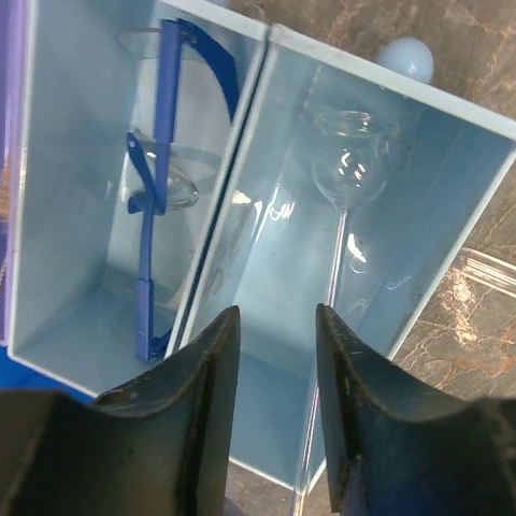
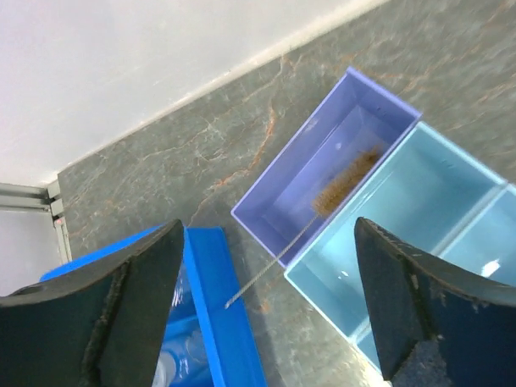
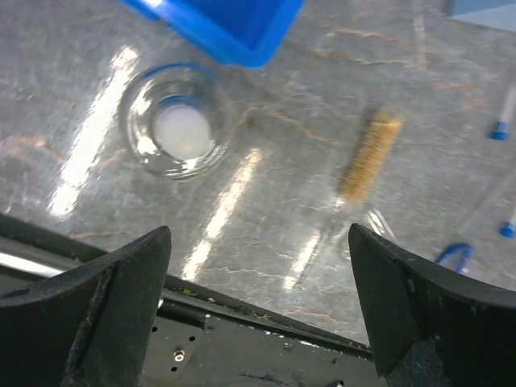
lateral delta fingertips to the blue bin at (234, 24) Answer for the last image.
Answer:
left 1.9 centimetres
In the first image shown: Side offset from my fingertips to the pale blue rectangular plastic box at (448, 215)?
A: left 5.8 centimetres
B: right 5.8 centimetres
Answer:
B: right 5.8 centimetres
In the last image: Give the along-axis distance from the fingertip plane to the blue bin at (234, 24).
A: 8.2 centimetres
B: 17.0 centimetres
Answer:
B: 17.0 centimetres
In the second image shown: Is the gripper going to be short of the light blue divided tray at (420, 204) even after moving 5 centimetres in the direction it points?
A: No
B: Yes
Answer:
B: Yes
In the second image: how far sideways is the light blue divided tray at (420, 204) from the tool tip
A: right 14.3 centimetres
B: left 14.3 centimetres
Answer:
A: right 14.3 centimetres
